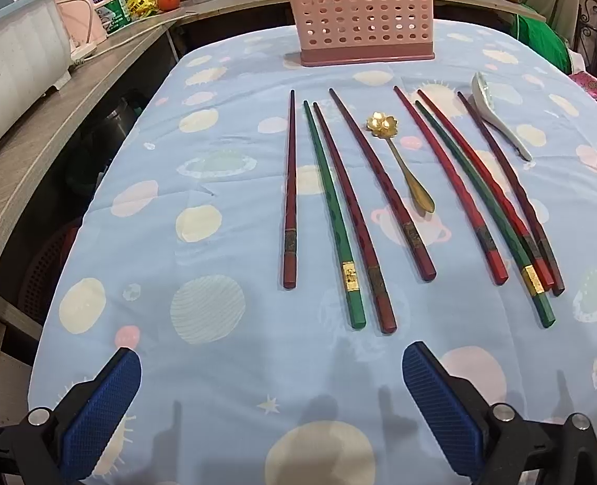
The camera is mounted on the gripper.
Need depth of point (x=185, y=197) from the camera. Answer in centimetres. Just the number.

25

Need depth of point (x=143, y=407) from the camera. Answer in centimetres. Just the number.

15

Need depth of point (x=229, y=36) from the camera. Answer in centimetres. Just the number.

77

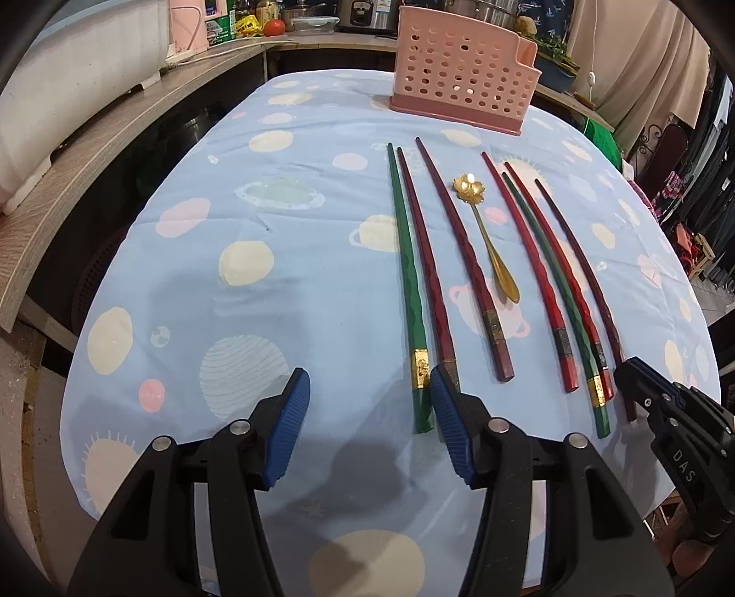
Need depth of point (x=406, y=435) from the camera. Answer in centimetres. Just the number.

12

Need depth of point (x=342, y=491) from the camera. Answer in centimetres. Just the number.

10

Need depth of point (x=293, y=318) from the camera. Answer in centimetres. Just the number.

14

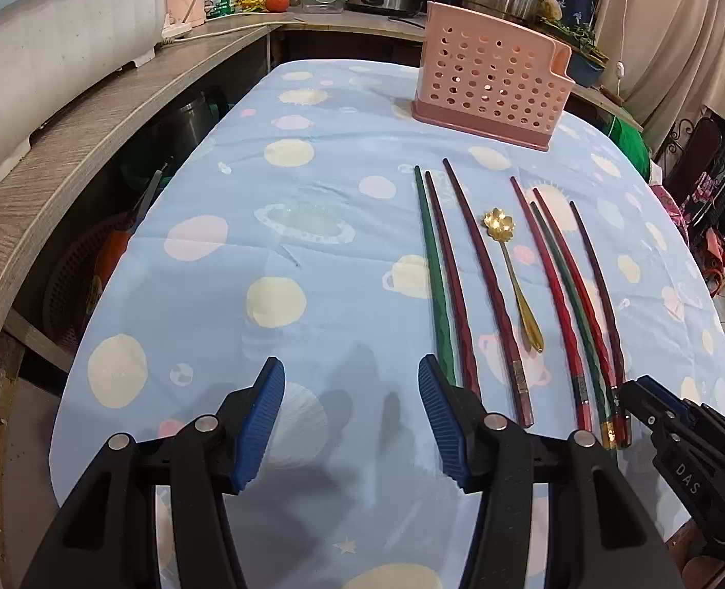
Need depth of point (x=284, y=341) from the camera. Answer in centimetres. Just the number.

17

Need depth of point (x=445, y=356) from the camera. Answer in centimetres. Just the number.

17

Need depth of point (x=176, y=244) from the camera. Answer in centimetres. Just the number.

19

